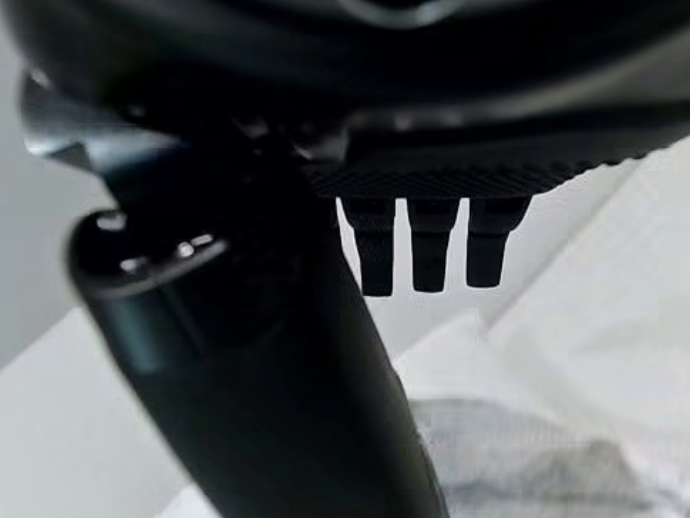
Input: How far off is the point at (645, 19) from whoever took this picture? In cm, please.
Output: It's 5.2 cm away.
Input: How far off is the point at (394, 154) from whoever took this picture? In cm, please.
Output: It's 6.4 cm away.
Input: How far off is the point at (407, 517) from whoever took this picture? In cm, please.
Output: It's 7.7 cm away.
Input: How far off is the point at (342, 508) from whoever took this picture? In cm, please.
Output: It's 7.1 cm away.
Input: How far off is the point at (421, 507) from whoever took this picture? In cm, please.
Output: It's 8.0 cm away.
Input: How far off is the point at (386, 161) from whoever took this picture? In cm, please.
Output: It's 6.5 cm away.
